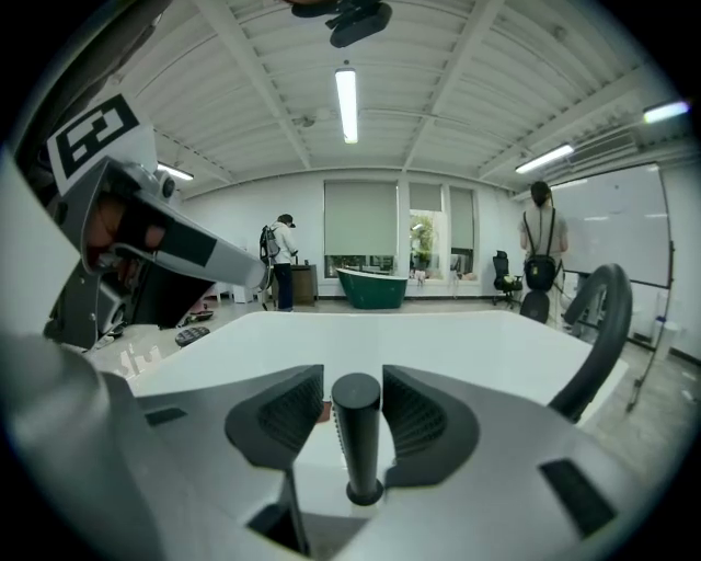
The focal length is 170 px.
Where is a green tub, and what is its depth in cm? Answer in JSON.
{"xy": [375, 288], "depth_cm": 261.7}
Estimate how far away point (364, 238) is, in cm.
332.5
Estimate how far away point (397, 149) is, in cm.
247.5
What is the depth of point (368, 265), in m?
3.434
